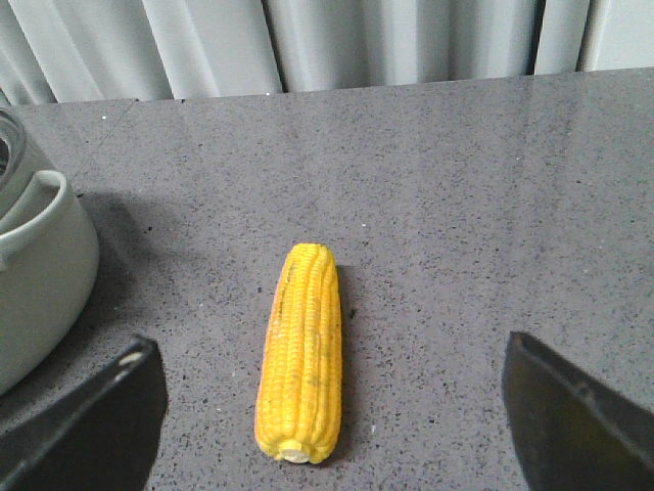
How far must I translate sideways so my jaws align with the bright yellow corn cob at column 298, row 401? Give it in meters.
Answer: 0.017 m left
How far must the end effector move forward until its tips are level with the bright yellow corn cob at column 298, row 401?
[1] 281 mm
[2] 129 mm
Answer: [2]
